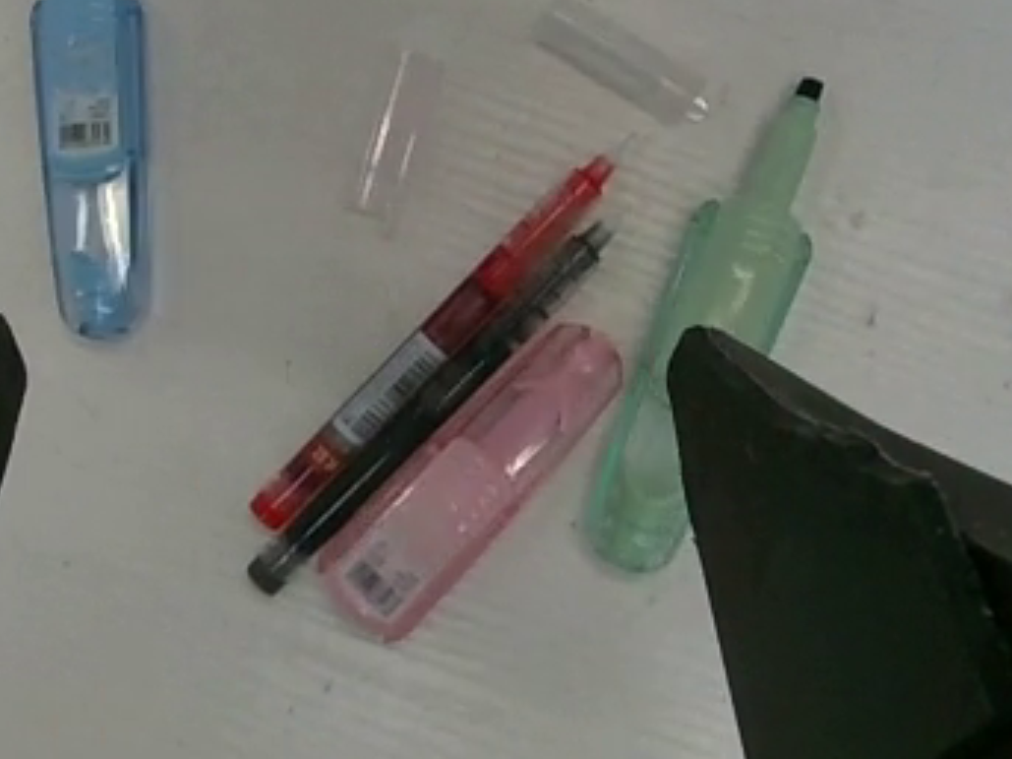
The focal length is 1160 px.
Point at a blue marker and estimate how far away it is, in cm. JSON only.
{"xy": [89, 163], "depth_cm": 27.5}
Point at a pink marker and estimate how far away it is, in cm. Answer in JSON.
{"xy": [473, 479], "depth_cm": 25.8}
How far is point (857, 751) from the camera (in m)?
0.094
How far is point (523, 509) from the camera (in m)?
0.267
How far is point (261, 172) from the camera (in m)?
0.282
